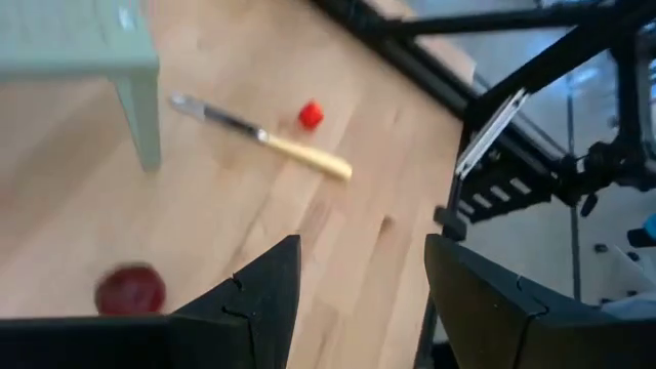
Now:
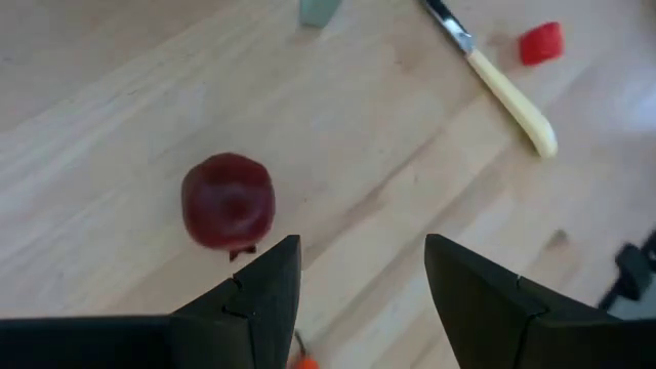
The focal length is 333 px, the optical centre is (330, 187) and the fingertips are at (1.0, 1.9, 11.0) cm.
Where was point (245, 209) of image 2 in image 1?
[143, 294]
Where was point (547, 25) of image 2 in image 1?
[310, 101]
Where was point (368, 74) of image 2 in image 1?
[202, 181]
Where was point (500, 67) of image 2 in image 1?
[293, 138]
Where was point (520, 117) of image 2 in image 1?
[319, 163]
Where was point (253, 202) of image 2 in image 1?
[147, 287]
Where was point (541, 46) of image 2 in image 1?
[309, 117]
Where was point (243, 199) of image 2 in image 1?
[140, 291]
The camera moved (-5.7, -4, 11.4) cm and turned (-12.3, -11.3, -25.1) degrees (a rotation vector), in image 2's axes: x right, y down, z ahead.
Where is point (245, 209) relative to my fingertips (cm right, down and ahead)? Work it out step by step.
Match in image 1: (143, 294)
Lens distortion: small
Corrected for the turn = (143, 294) rotated by (12.3, 11.3, 25.1) degrees = (213, 150)
Parallax in y = 150 - 209 = -59 px
Pixels from centre = 150 - 187 = -37 px
Depth = (focal length × move down - pixels from centre × move ahead) / parallax = (333 × (-4) - (-37) × 11.4) / (-59) = (-1332 - (-421.8)) / (-59) = -910.2 / (-59) = 15.4 cm
Right of the camera = (x - centre x) × depth / focal length = (245 - 330) × 15.4 / 333 = -3.9 cm
Down from the camera = (y - centre y) × depth / focal length = (209 - 187) × 15.4 / 333 = 1.0 cm
From the fingertips = (right, down, depth) - fingertips = (-3.9, 1.0, 15.4) - (1.0, 1.9, 11.0) = (-4.9, -0.9, 4.4) cm
Is that point where the fingertips would close? no
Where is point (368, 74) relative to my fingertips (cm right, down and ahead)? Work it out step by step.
Match in image 1: (202, 181)
Lens distortion: small
Corrected for the turn = (202, 181) rotated by (12.3, 11.3, 25.1) degrees = (297, 72)
Parallax in x = 297 - 368 = -71 px
Pixels from centre = 297 - 330 = -33 px
Depth = (focal length × move right - pixels from centre × move ahead) / parallax = (333 × (-5.7) - (-33) × 11.4) / (-71) = (-1898.1 - (-376.2)) / (-71) = -1521.9 / (-71) = 21.4 cm
Right of the camera = (x - centre x) × depth / focal length = (368 - 330) × 21.4 / 333 = 2.4 cm
Down from the camera = (y - centre y) × depth / focal length = (74 - 187) × 21.4 / 333 = -7.3 cm
From the fingertips = (right, down, depth) - fingertips = (2.4, -7.3, 21.4) - (1.0, 1.9, 11.0) = (1.4, -9.2, 10.4) cm
Is that point where the fingertips would close? no
